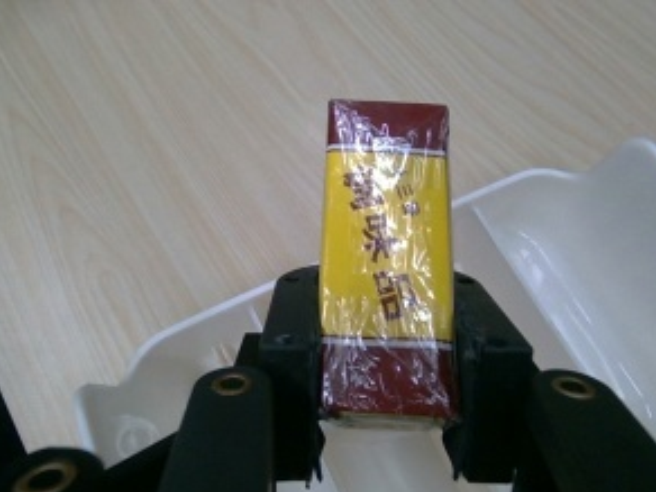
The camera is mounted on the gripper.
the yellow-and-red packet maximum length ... 62 mm
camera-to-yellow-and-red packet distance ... 87 mm
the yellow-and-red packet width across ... 23 mm
